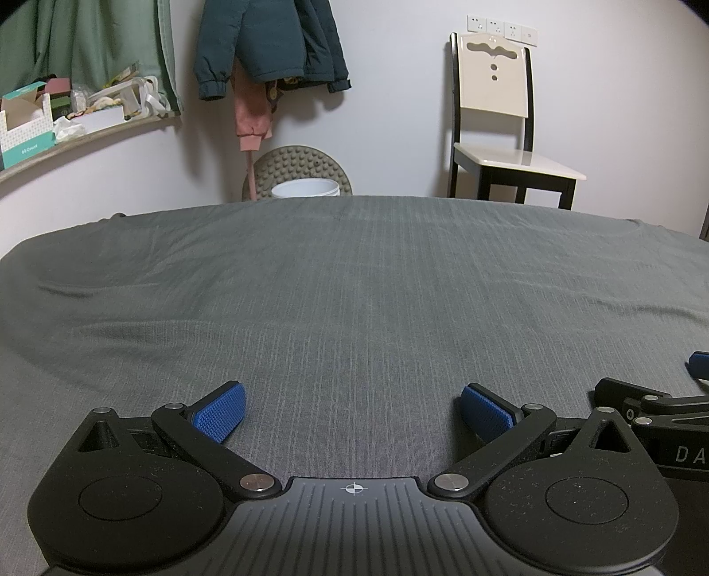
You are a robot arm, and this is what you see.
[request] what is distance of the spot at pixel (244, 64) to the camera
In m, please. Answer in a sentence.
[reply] From the viewpoint of this photo, the spot at pixel (244, 64) is 0.742 metres away.
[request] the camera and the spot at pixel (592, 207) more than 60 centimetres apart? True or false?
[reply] true
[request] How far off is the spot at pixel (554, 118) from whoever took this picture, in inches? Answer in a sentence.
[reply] The spot at pixel (554, 118) appears at a camera distance of 43.5 inches.
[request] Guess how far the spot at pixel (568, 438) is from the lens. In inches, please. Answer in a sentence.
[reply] The distance between the lens and the spot at pixel (568, 438) is 3.1 inches.
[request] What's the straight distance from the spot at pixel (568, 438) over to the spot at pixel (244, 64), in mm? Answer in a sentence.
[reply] The spot at pixel (568, 438) and the spot at pixel (244, 64) are 1068 millimetres apart.
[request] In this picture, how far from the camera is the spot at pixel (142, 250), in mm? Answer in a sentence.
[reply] The spot at pixel (142, 250) lies at roughly 300 millimetres from the camera.
